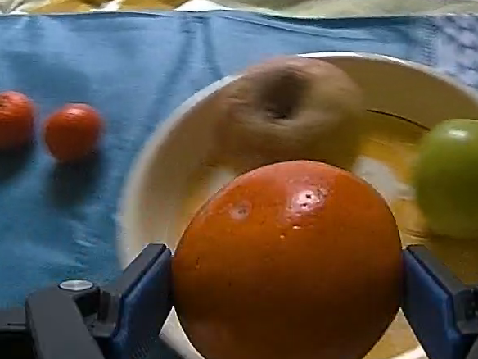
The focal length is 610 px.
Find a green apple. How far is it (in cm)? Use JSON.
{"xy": [466, 171], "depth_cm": 26.5}
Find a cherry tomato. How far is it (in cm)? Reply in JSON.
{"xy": [70, 134], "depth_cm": 33.7}
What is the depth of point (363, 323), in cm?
12.0
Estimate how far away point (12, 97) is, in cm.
36.1
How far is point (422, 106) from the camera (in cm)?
33.7
